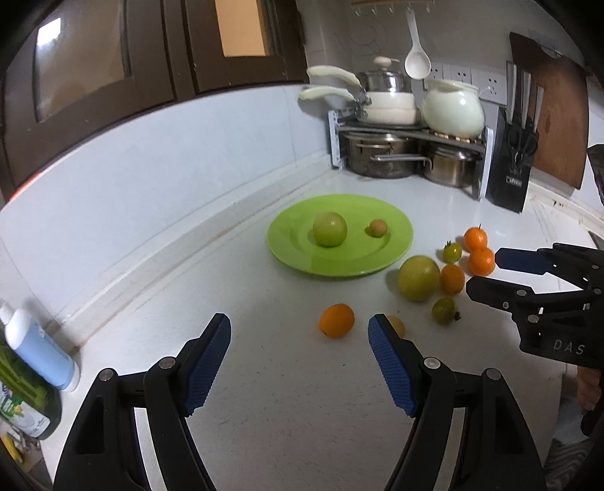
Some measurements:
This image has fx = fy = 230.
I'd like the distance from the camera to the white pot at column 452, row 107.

~31.9cm

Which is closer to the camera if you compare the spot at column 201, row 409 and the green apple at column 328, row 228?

the spot at column 201, row 409

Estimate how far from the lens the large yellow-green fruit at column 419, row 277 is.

~21.5cm

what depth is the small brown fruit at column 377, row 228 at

~32.0cm

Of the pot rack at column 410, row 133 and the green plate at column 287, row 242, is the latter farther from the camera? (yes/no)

no

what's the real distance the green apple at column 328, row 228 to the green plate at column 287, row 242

~6.6cm

